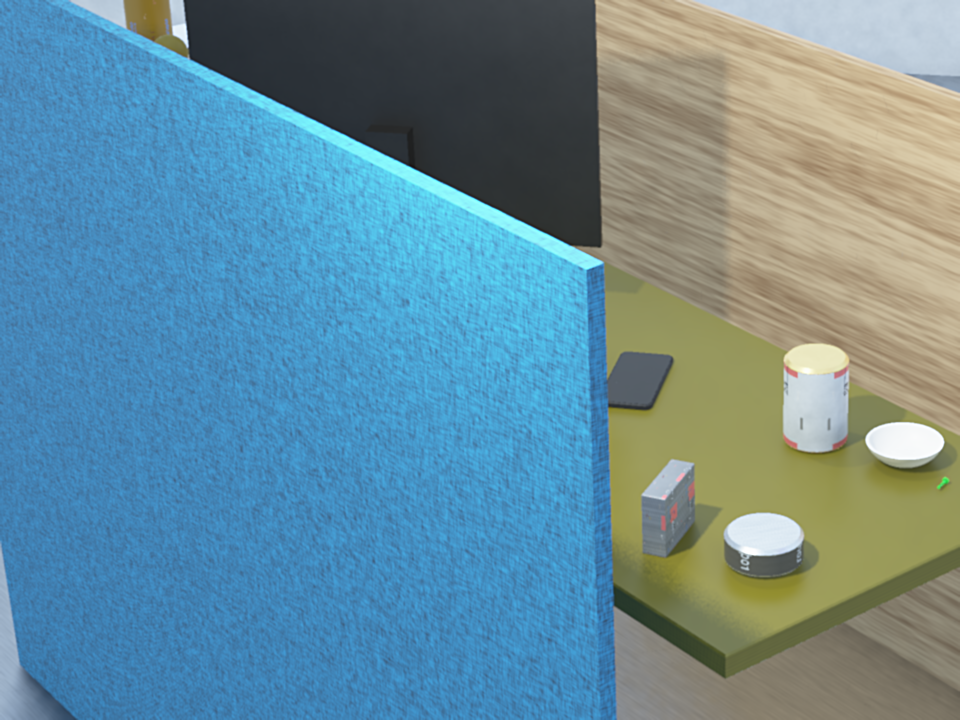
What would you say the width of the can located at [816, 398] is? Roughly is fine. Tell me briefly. It's about 7 centimetres across.
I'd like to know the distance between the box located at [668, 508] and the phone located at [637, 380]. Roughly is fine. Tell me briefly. Looks like 40 centimetres.
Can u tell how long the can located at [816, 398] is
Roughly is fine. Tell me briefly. It measures roughly 13 centimetres.
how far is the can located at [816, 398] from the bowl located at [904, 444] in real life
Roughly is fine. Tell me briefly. About 13 centimetres.
